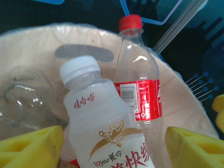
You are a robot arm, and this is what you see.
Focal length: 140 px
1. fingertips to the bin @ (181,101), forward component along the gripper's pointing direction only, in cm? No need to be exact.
approximately 10 cm
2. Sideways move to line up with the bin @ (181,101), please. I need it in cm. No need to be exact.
right by 10 cm
